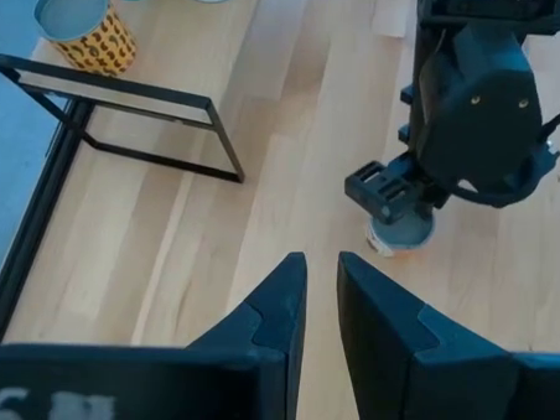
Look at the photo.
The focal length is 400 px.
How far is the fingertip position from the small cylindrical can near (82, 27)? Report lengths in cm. About 31.5 centimeters.
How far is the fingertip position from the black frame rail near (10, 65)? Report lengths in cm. About 36.7 centimeters.
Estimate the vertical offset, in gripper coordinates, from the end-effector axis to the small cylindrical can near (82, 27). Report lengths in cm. Up by 7.8 centimeters.
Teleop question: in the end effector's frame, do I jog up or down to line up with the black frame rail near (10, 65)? Up.
